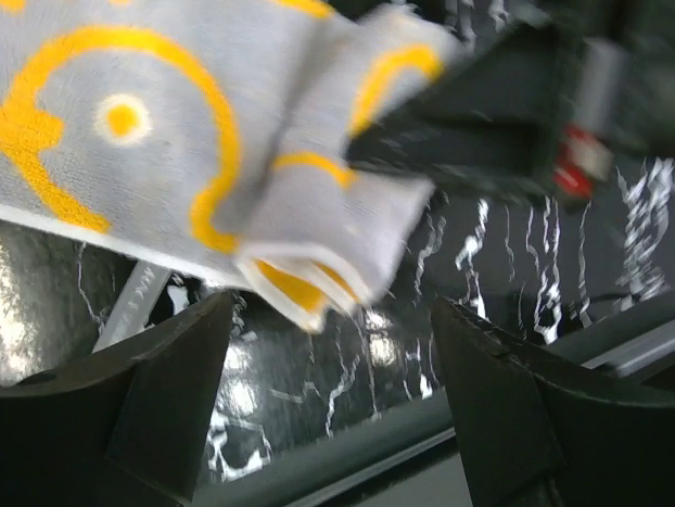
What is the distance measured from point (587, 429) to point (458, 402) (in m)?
0.062

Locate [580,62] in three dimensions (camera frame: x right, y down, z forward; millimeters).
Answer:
(76, -60, 132)

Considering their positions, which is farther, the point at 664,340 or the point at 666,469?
the point at 664,340

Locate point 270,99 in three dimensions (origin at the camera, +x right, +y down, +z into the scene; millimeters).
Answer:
(-29, -67, 183)

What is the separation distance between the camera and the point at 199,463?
11.5cm

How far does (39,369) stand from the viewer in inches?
6.34

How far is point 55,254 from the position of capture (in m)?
0.161

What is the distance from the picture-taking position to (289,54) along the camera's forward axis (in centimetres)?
18.5

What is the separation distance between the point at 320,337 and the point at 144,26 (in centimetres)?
15.3

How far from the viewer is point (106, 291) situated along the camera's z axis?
0.169 metres

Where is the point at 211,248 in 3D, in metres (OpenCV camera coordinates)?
(-0.053, -0.002, 0.177)

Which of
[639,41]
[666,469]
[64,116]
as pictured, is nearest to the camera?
[666,469]

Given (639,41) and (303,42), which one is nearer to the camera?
(639,41)

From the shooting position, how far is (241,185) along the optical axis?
181 millimetres

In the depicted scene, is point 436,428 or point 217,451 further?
point 436,428

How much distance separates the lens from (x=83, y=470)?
0.207 feet

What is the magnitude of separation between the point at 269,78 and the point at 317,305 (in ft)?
0.327

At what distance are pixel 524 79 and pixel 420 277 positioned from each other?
0.379ft

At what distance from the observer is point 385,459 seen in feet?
0.780

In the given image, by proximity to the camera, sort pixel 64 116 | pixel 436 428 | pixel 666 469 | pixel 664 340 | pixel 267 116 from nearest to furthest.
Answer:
pixel 666 469 < pixel 64 116 < pixel 267 116 < pixel 436 428 < pixel 664 340

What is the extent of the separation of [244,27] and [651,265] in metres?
0.338

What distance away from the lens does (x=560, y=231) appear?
27.9 centimetres

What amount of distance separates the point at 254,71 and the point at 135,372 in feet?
0.467
